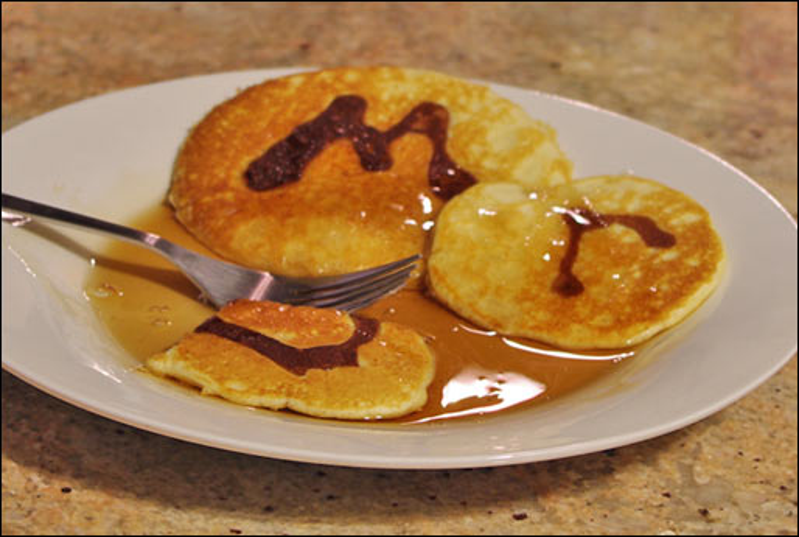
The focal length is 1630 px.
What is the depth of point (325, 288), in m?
0.496
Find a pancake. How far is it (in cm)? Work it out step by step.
Location: (350, 167)
Opposite edges: (170, 198), (552, 129)
Size in pixels = √((552 - 170)² + (198 - 129)²) = 388 px
Actual size ≈ 13.0 cm
Distance = focal length · actual size / size in pixels = 1630 · 13.0 / 388 = 54.6 cm
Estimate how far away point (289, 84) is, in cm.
56.6
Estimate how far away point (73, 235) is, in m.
0.517
